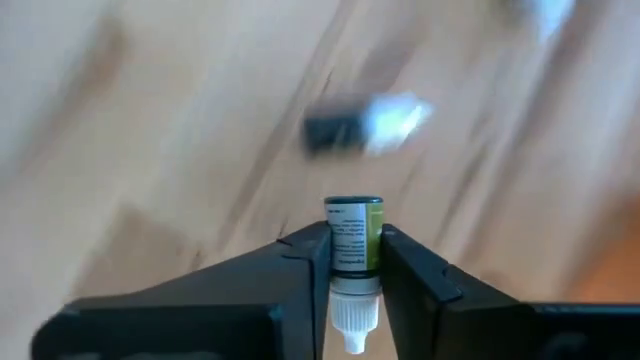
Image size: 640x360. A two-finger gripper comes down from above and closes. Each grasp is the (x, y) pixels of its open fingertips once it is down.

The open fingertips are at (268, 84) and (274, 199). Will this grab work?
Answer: No

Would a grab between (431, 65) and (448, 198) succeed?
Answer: No

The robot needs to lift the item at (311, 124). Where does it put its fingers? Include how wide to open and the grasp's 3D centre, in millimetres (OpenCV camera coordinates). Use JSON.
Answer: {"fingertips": [[358, 94], [362, 176]], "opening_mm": 35, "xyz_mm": [14, -19, 136]}

